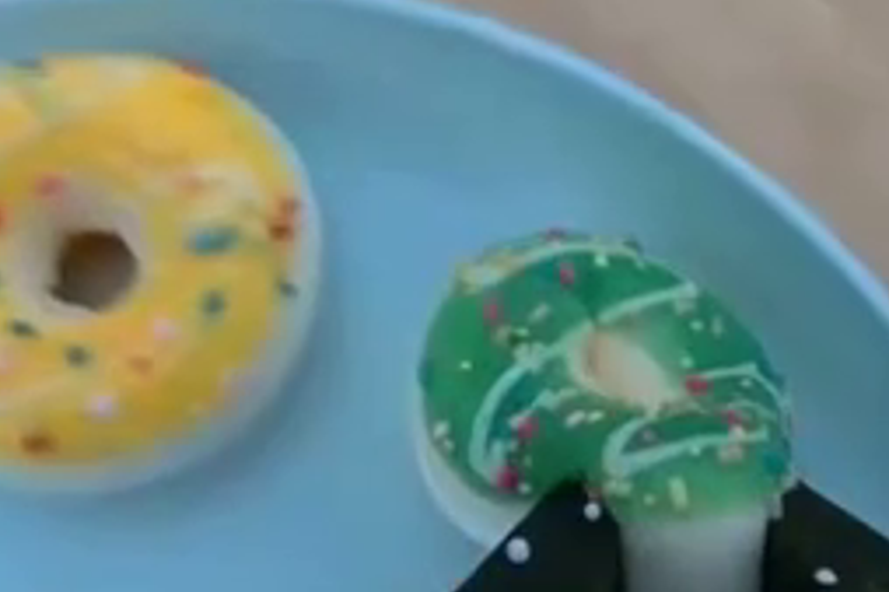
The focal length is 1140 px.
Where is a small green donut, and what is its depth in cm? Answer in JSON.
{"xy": [603, 411], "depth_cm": 10.0}
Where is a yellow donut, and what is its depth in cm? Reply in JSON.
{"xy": [85, 267], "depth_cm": 11.7}
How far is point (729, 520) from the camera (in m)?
0.093
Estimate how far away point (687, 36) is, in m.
0.140
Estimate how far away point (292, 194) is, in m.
0.115
